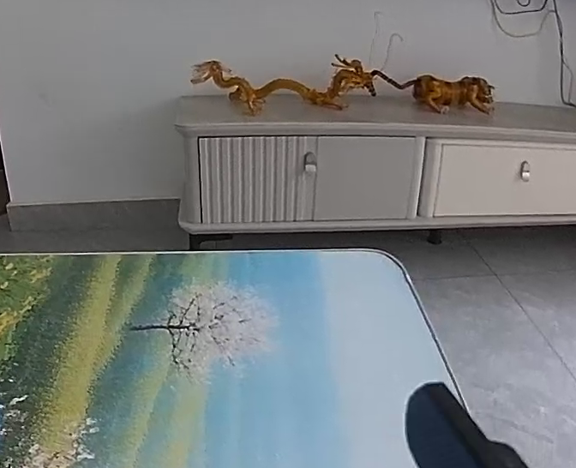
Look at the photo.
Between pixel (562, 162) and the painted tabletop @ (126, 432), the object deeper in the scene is pixel (562, 162).
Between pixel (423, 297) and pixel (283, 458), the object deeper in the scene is pixel (423, 297).
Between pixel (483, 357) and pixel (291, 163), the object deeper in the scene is pixel (291, 163).
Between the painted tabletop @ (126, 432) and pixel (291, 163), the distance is 1.0 metres.
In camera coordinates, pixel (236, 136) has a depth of 1.2 metres.
